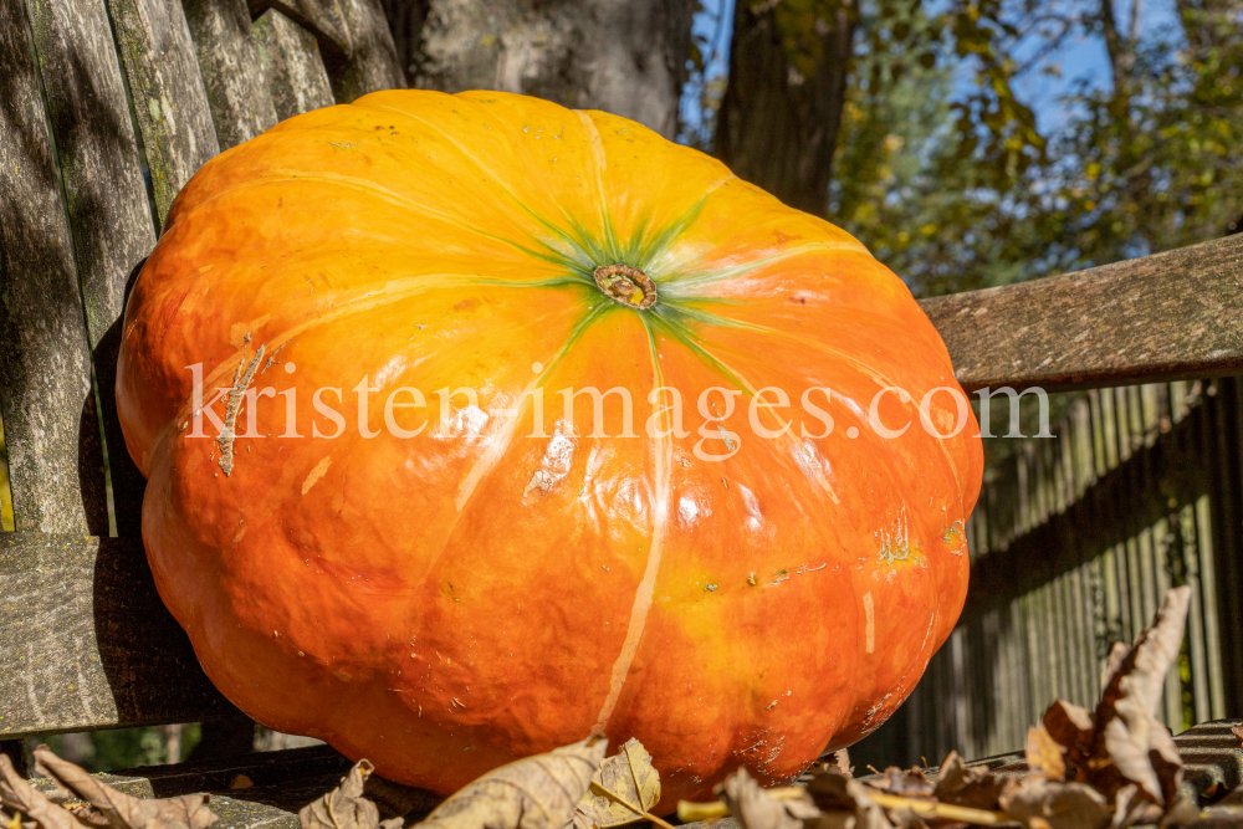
Give me the longest visible dimension of the blemish on pumpkin skin at 234,407. Use inches. Just the number.
2.9
Grasp planning: width of the large orange pumpkin at 521,490 (inches)? Just the number.
18.7
Compute the depth of the blemish on pumpkin skin at 234,407 in camera coordinates. Use inches. Just the number.
27.0
